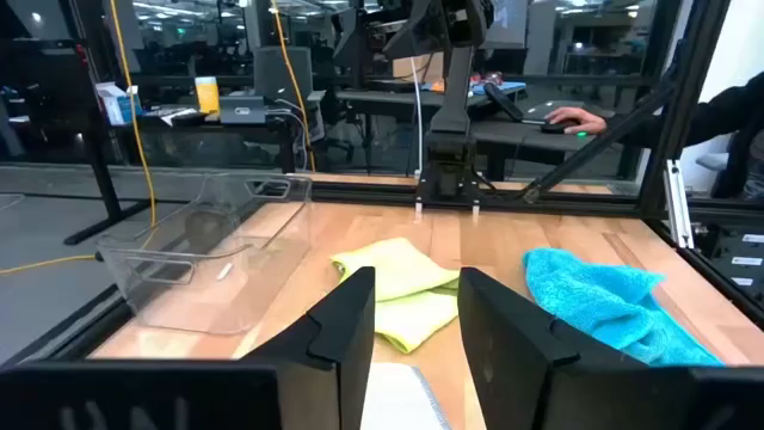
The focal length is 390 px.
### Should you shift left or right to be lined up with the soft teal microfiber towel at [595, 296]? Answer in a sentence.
Measured against the claw, the soft teal microfiber towel at [595, 296] lies right.

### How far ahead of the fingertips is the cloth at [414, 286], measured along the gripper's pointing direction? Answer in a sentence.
Looking down the gripper's axis, the fingertips are behind the cloth at [414, 286] by 329 millimeters.

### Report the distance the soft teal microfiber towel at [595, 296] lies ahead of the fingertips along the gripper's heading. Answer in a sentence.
The forward distance from the fingertips along the approach axis to the soft teal microfiber towel at [595, 296] is 259 millimeters.

